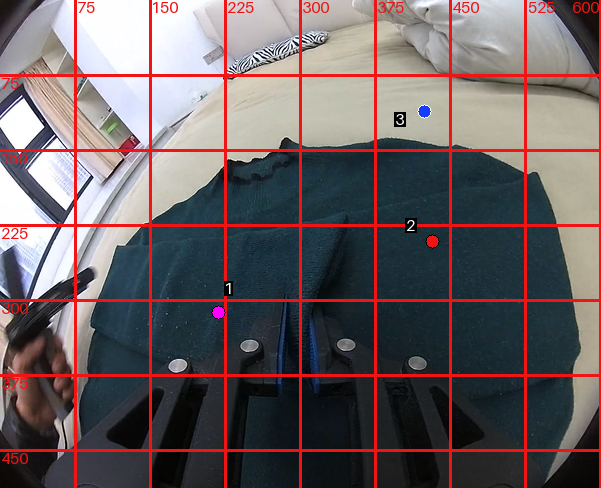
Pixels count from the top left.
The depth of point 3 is 23 cm.
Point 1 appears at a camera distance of 17 cm.
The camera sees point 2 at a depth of 13 cm.
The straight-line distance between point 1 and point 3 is 32 cm.
